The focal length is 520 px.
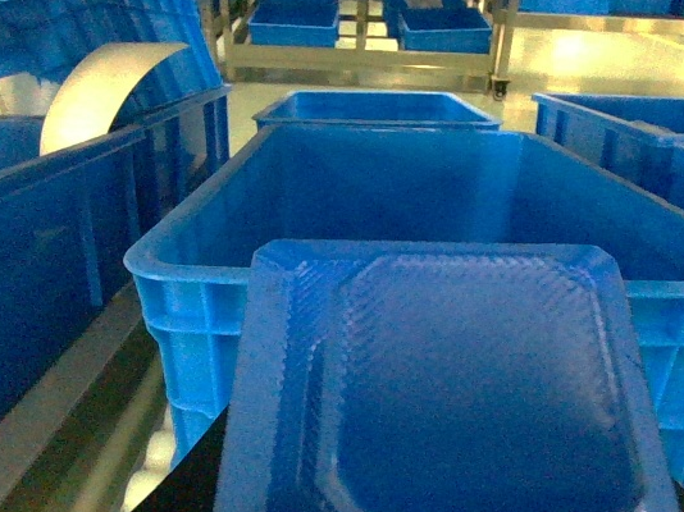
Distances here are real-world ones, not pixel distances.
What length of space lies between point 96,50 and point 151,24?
0.538 ft

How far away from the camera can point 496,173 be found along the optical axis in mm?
613

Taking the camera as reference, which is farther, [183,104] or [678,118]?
[678,118]

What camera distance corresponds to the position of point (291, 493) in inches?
2.64

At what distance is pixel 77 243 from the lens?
473mm

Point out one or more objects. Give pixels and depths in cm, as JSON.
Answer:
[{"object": "curved white sheet", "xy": [104, 91], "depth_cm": 53.9}]

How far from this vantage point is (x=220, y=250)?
0.35m

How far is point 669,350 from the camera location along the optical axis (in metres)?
0.23

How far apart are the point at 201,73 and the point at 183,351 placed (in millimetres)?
739

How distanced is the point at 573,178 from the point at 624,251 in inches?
4.57

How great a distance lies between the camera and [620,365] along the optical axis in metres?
0.06

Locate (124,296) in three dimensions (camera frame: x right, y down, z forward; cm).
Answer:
(-20.7, 3.9, 50.4)

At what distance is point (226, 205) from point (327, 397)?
310mm

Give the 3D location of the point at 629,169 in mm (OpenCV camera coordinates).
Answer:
(378, -114, 661)

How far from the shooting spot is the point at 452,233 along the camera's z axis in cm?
65.0

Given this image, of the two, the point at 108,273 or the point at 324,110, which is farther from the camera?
the point at 324,110

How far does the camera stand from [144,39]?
0.69m

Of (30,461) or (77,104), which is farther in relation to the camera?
(77,104)
